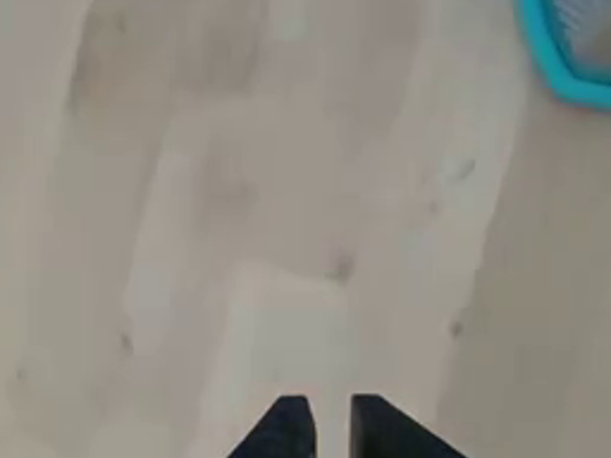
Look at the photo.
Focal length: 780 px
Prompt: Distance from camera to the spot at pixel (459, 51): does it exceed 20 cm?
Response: Yes.

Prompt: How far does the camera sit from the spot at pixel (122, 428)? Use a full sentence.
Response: Measured from the camera, the spot at pixel (122, 428) is 32 cm away.

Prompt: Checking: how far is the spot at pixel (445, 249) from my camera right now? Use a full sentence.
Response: In this image, the depth of the spot at pixel (445, 249) is roughly 31 cm.

